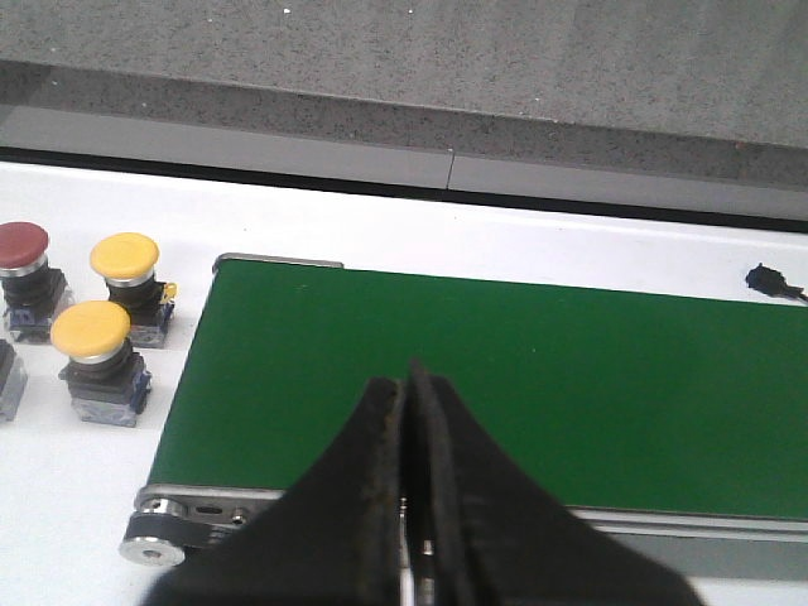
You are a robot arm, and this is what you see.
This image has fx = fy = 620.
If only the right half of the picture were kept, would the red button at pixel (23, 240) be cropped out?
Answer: Yes.
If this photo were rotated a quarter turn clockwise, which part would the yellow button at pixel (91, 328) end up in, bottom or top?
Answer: Top.
